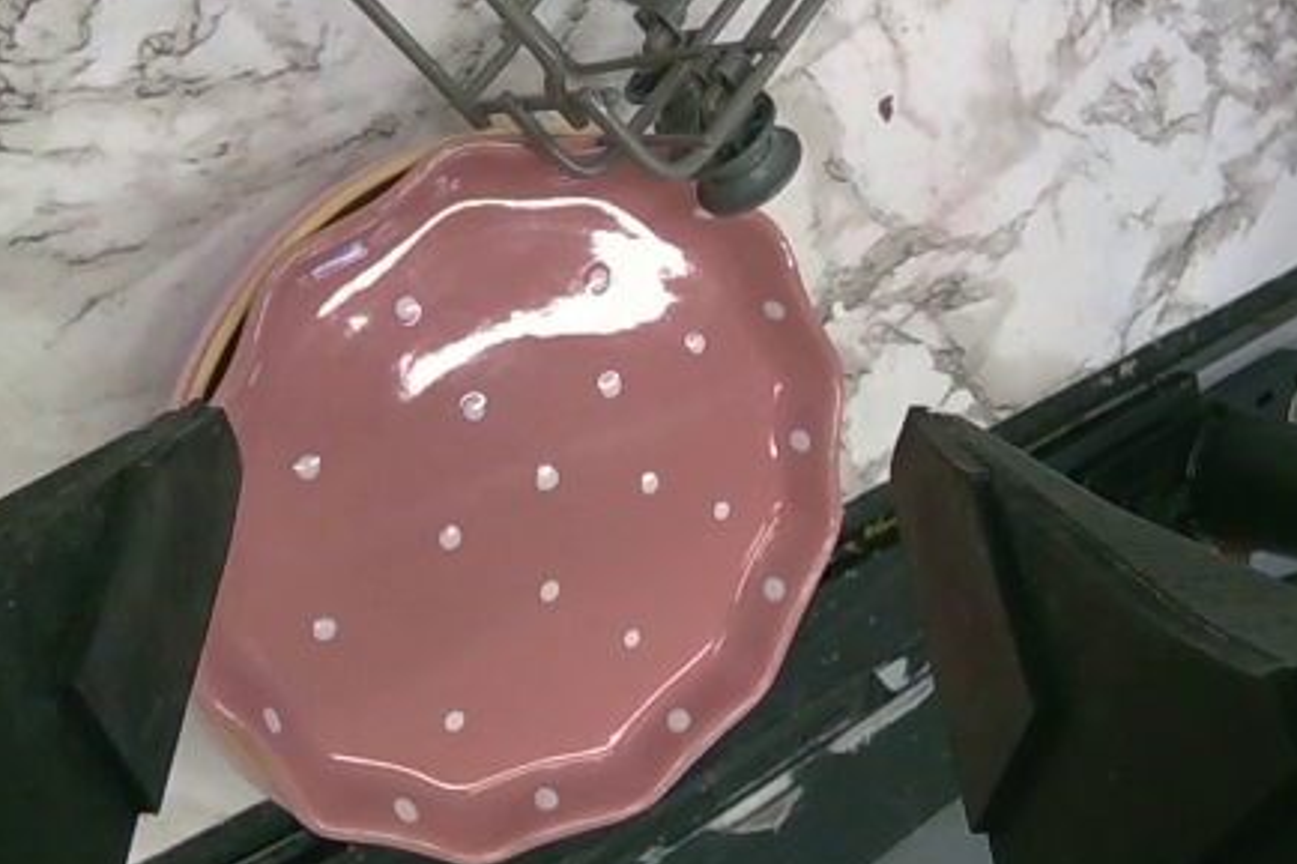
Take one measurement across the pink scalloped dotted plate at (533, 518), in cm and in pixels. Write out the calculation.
True size ≈ 19.4 cm
Edge pixels: (493, 132), (536, 845)
Apparent size = sqrt((536 - 493)^2 + (845 - 132)^2) = 714 px
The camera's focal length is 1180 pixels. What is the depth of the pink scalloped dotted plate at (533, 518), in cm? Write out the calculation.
Depth = focal length * true size / apparent size = 1180 * 19.4 / 714 = 32.1 cm
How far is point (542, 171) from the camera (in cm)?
29.9
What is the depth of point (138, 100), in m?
0.286
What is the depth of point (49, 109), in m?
0.275
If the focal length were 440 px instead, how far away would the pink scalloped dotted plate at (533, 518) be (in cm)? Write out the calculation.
Depth = focal length * true size / apparent size = 440 * 19.4 / 714 = 12.0 cm
